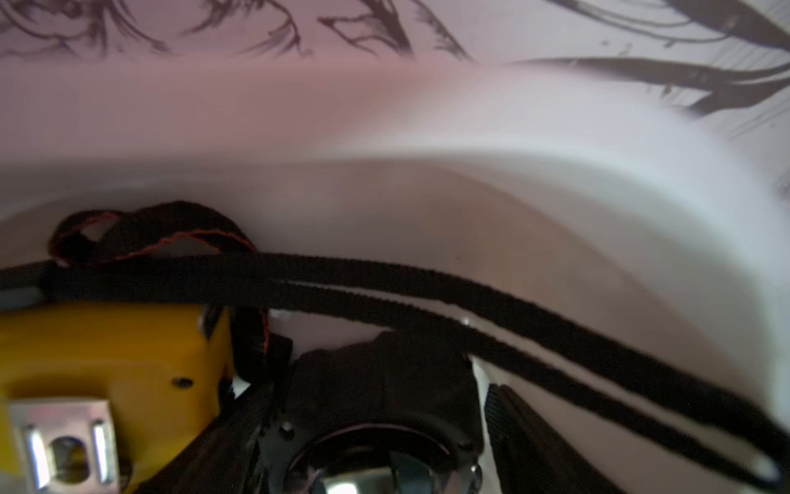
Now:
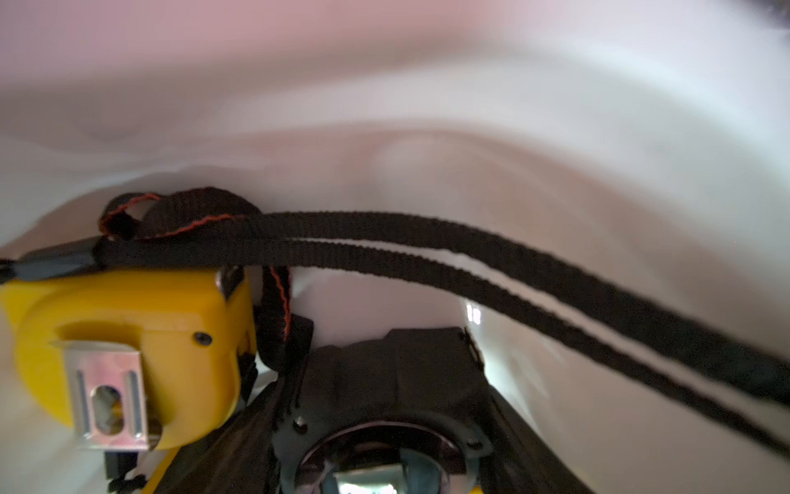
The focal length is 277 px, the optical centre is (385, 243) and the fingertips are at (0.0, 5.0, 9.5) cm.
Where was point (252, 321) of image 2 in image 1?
[230, 342]
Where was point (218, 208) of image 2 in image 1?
[190, 224]
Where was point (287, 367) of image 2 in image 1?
[271, 373]
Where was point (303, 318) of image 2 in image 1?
[282, 337]
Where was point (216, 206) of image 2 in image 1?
[188, 222]
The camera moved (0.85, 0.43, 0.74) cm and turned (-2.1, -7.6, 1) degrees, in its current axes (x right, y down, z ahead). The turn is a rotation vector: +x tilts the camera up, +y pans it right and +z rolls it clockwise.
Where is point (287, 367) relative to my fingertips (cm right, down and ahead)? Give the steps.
Match in image 1: (271, 373)
Lens distortion: small
Without the rotation = (271, 373) rotated by (2.1, 7.6, -1) degrees = (315, 357)
Disparity in x = 315 - 287 = 28 px
Pixels from centre = 315 - 385 = -70 px
Depth = (focal length * move right - pixels from centre * move ahead) / disparity = (277 * 0.85 - (-70) * 0.74) / 28 = (235.45 - (-51.8)) / 28 = 287.25 / 28 = 10.3 cm
Right of the camera: about -3.6 cm
Down from the camera: about 4.3 cm
From the fingertips = (right, down, depth) - fingertips = (-3.6, 4.3, 10.3) - (0.0, 5.0, 9.5) = (-3.6, -0.7, 0.8) cm
Would the fingertips close on that exact spot? maybe
